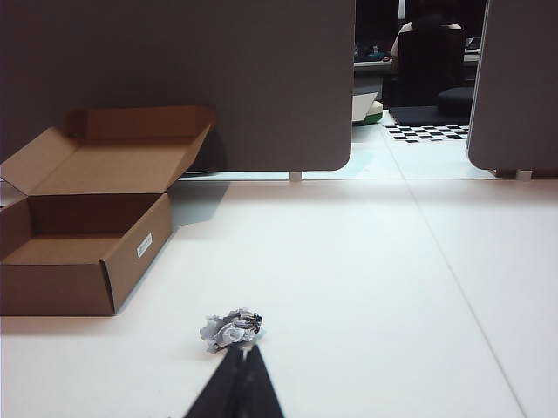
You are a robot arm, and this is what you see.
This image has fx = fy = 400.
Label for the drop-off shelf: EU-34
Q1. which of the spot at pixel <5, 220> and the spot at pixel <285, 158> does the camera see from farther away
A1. the spot at pixel <285, 158>

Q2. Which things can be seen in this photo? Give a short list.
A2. Open box, crumpled foil, white table, grey dividers, chair

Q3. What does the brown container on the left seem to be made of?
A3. Cardboard

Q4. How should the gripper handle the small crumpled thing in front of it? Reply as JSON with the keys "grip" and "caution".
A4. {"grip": "light pinch from both sides", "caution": "it may squash or tear if squeezed hard"}

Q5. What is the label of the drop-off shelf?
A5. EU-34

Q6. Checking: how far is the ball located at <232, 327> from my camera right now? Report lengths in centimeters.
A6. 34.6cm

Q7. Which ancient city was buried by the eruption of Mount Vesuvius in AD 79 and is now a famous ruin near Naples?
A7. The city was Pompeii.

